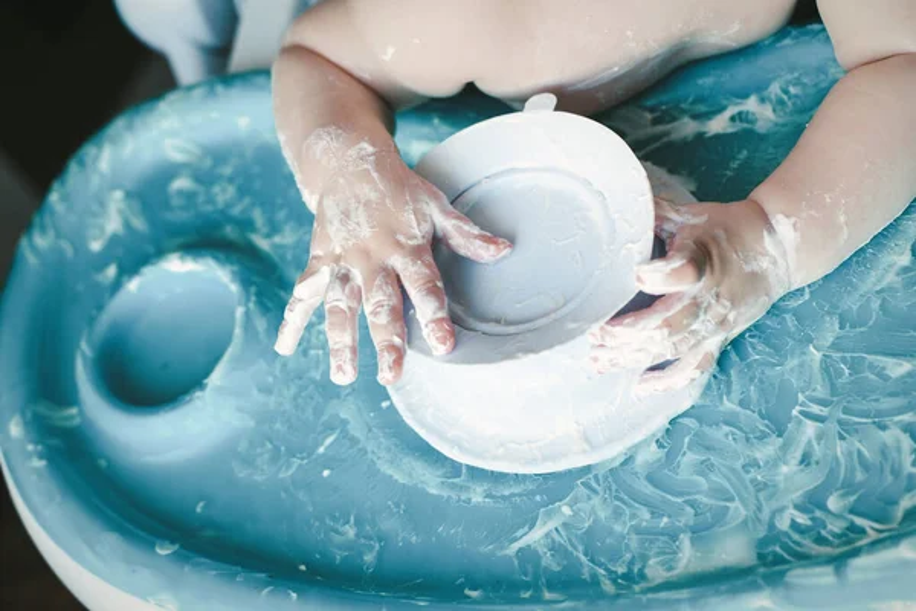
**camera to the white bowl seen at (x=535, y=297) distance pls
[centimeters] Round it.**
63 cm

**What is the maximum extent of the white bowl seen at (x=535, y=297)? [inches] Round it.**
7 in

